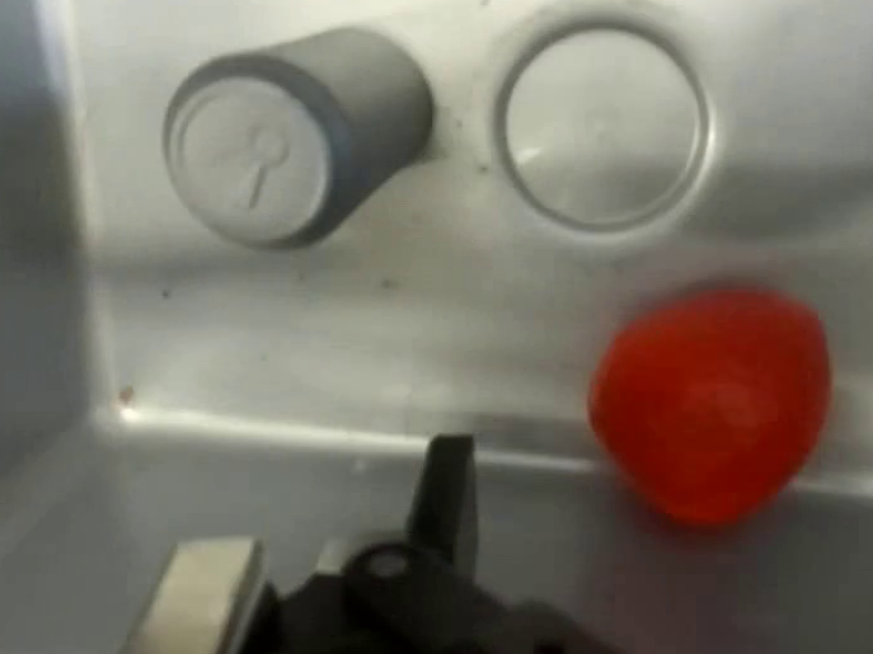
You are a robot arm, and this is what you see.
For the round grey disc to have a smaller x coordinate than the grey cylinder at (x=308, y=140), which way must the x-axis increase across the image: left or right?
left

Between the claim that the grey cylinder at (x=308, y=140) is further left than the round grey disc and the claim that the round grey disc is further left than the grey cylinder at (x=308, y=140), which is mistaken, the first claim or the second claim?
the second claim

